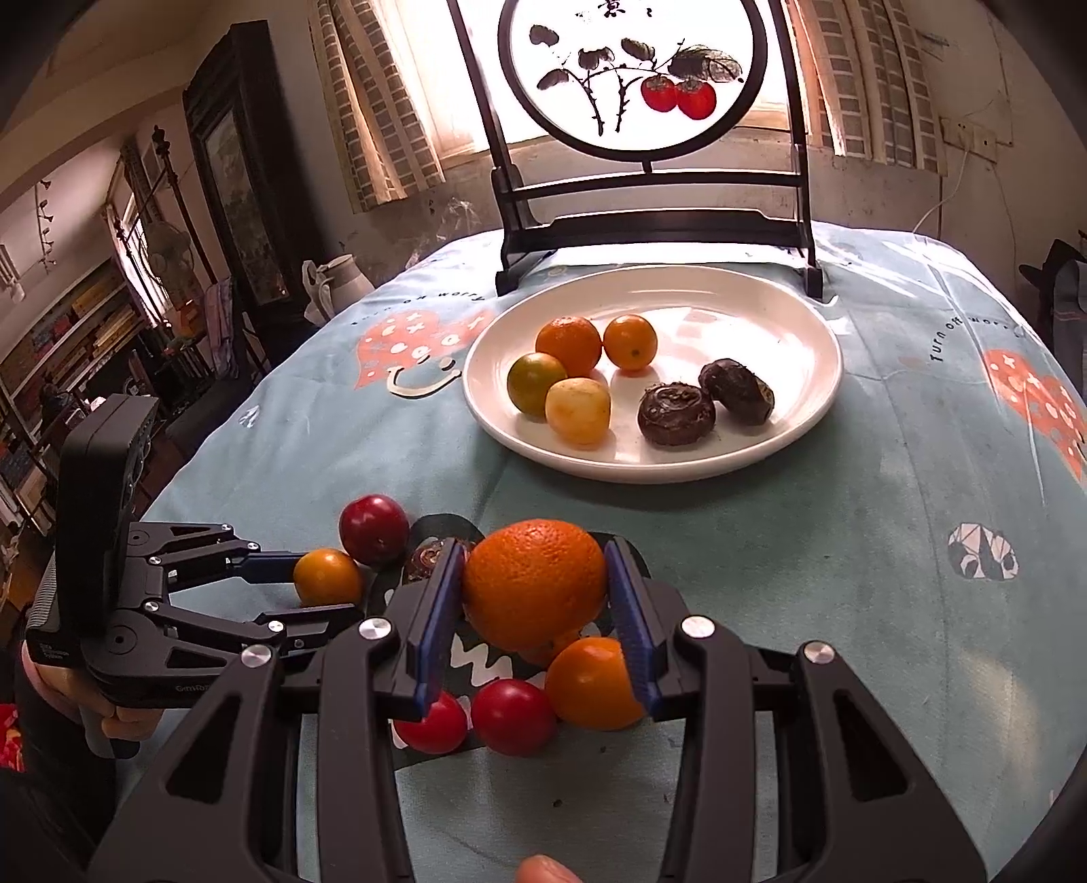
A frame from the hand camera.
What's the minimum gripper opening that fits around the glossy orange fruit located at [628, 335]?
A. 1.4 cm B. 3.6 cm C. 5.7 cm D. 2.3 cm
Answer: B
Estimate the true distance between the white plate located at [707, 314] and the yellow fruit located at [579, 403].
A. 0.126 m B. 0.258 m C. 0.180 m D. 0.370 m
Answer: C
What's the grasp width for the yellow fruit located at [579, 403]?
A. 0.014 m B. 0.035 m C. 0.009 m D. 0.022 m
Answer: B
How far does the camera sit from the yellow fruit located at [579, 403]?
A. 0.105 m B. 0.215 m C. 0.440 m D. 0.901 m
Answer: B
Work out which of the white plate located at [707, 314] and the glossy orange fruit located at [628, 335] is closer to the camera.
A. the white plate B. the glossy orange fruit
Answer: B
